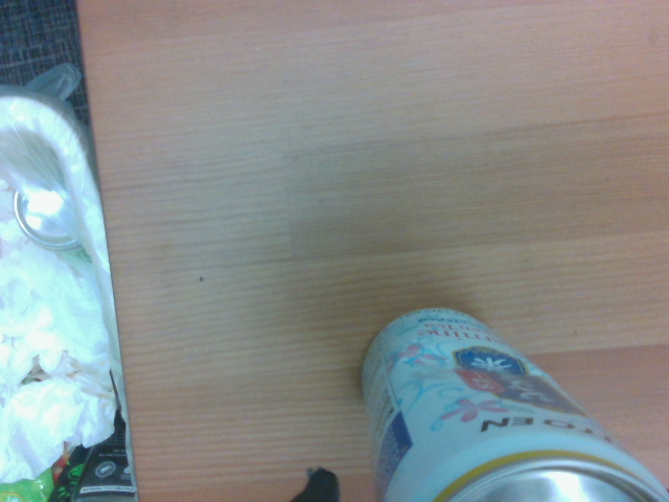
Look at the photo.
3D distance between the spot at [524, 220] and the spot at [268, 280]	10.2 cm
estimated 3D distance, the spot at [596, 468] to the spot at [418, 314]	12.3 cm
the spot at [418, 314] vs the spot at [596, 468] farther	the spot at [418, 314]
